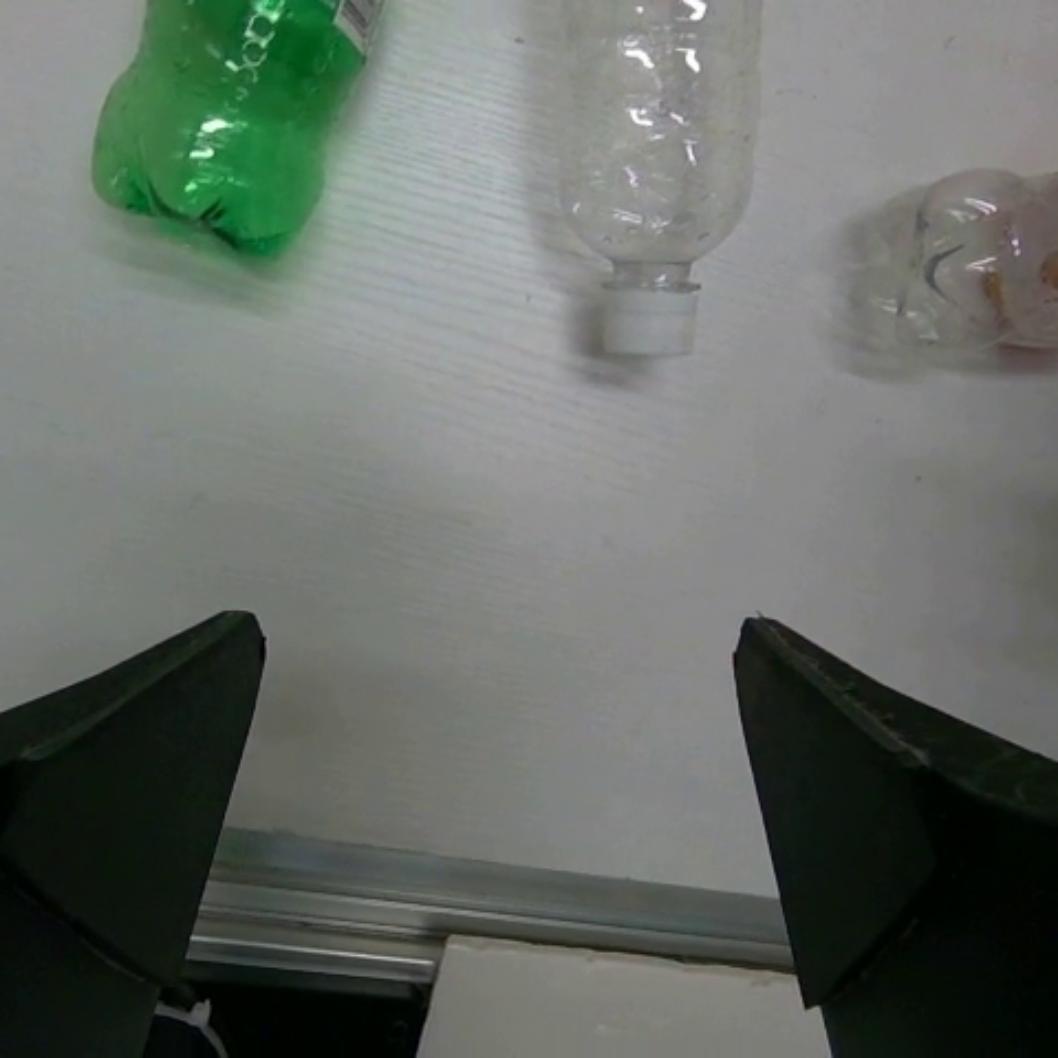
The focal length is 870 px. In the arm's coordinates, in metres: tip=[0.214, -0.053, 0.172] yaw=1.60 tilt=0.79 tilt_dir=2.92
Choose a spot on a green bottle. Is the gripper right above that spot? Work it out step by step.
Green bottle: pixel (225, 104)
Where the gripper would land: (403, 526)
Offset right in the picture ≈ -0.051 m
Offset up in the picture ≈ 0.122 m
Picture right, in the arm's axes = (cos(yaw), sin(yaw)) = (cos(1.60), sin(1.60)) = (-0.029, 1.000)
Picture up, in the arm's axes = (-sin(yaw), cos(yaw)) = (-1.000, -0.029)
Move = offset right × picture right + offset up × picture up = -0.051 × (-0.029, 1.000) + 0.122 × (-1.000, -0.029) = (-0.121, -0.055) m
Target = tip + move = (0.214, -0.053) + (-0.121, -0.055) = (0.093, -0.108) m
Distance to move = √((-0.121)² + (-0.055)²) = 0.133 m
Lined up (within 0.02 m)? 0.133 ≥ 0.02, so no
